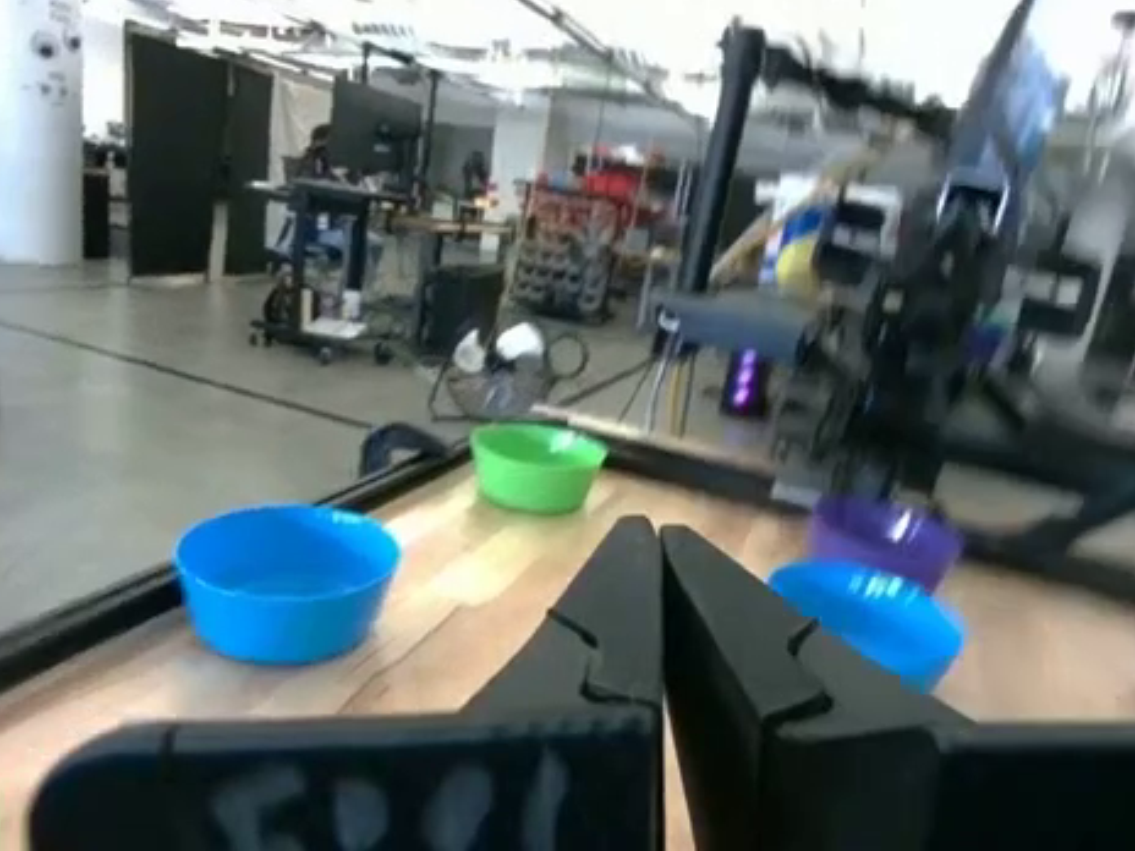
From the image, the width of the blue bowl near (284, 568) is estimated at eighty-nine millimetres.
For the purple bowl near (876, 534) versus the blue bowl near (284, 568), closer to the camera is the blue bowl.
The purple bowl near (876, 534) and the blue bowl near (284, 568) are three hundred fifty-nine millimetres apart.
